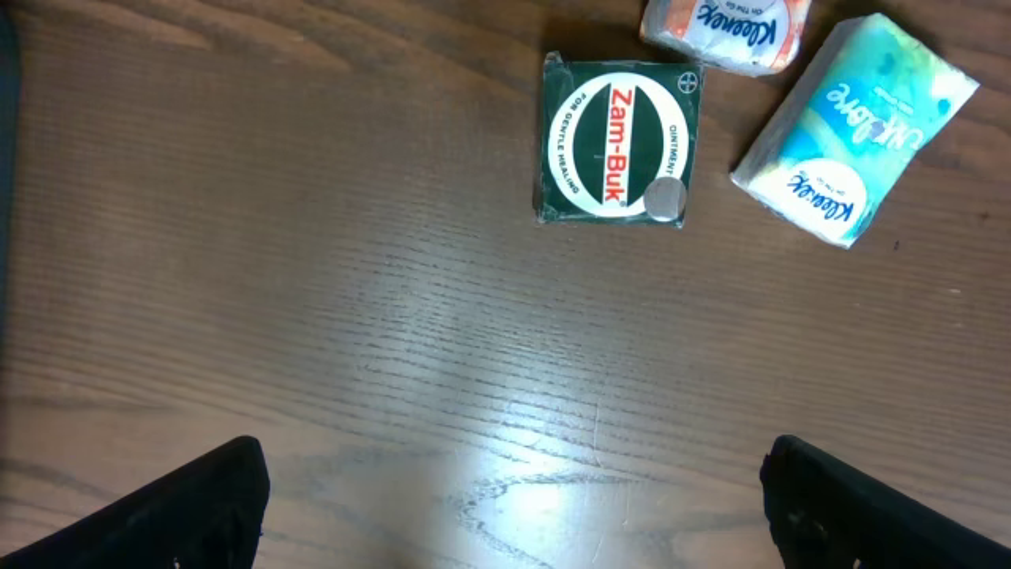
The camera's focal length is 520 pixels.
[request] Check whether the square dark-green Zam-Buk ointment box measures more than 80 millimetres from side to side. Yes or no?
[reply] No.
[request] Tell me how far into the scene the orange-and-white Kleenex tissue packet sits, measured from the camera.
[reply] 186 millimetres.
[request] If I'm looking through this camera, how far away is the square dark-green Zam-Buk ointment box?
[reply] 200 millimetres.
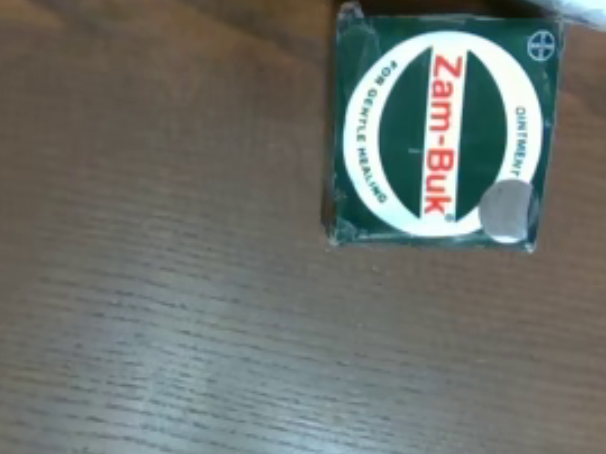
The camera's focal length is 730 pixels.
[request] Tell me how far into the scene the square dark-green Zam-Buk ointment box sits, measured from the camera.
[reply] 200 millimetres.
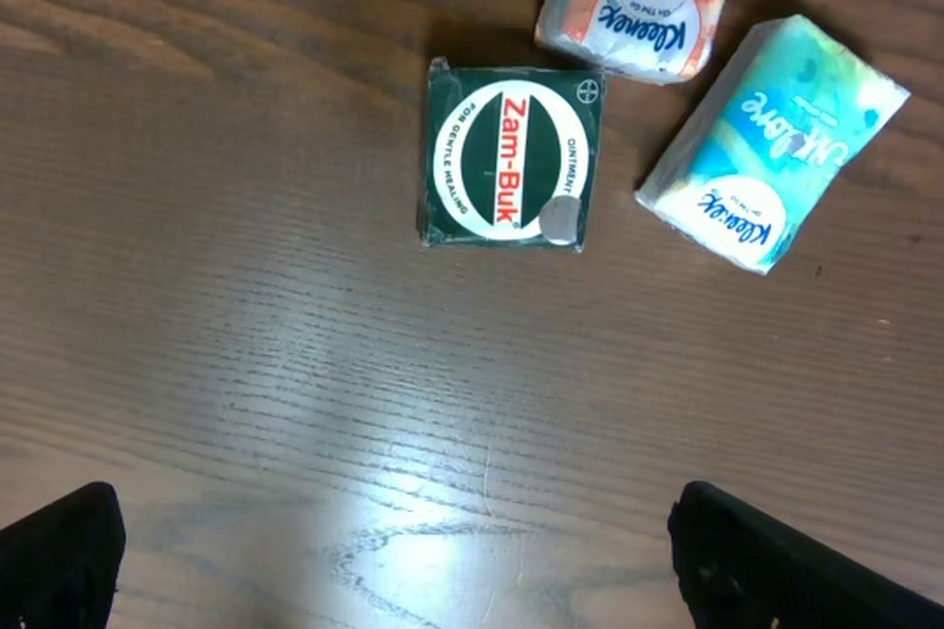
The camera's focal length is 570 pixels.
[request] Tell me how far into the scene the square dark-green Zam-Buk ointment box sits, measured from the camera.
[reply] 200 millimetres.
